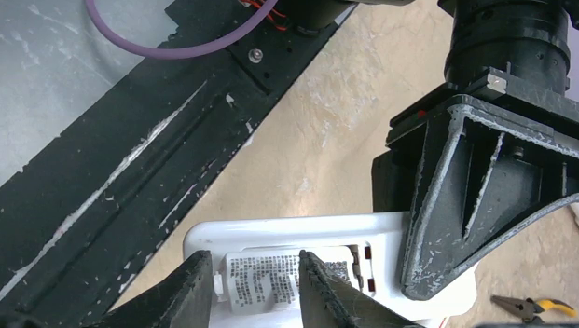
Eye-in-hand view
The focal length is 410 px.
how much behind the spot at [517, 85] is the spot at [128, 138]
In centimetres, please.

12.2 centimetres

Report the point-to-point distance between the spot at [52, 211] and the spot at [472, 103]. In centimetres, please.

26.1 centimetres

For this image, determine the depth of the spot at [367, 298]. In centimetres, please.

9.6 centimetres

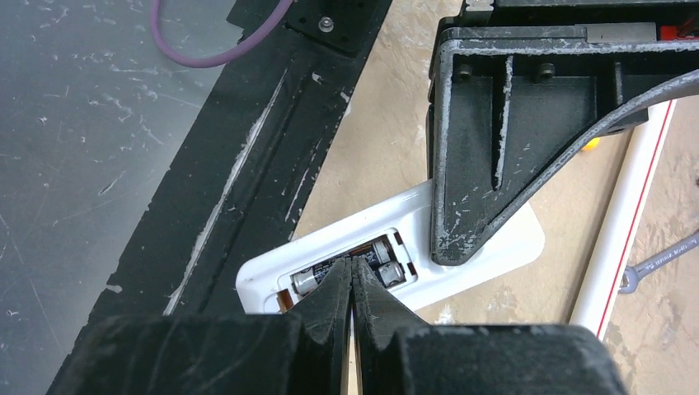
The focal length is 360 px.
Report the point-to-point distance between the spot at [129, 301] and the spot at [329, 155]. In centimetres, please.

18.6 centimetres

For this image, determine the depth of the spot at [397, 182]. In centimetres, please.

30.7 centimetres

